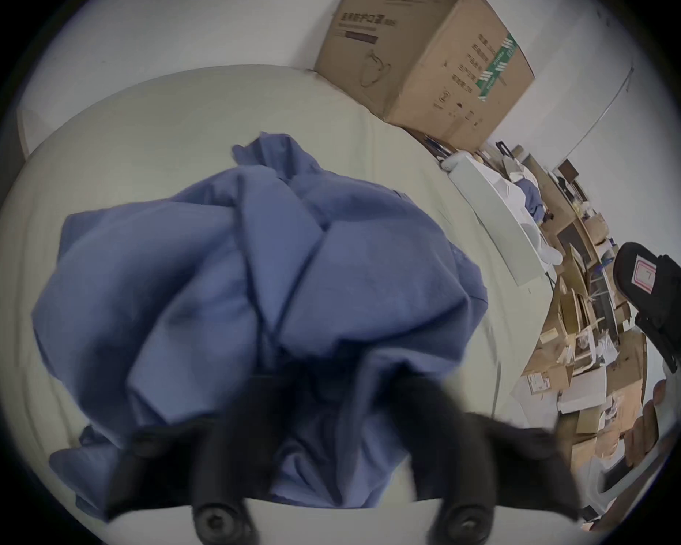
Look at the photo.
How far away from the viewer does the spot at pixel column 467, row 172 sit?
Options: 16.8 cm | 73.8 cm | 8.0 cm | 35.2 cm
35.2 cm
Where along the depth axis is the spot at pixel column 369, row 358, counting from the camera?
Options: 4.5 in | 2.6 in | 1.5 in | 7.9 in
4.5 in
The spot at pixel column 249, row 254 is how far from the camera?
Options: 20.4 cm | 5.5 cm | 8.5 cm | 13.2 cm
13.2 cm
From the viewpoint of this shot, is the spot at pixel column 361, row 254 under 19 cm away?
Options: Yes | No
Yes
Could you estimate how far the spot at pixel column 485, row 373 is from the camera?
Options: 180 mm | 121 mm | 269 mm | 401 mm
180 mm
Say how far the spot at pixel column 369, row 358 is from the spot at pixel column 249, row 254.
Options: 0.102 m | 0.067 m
0.102 m
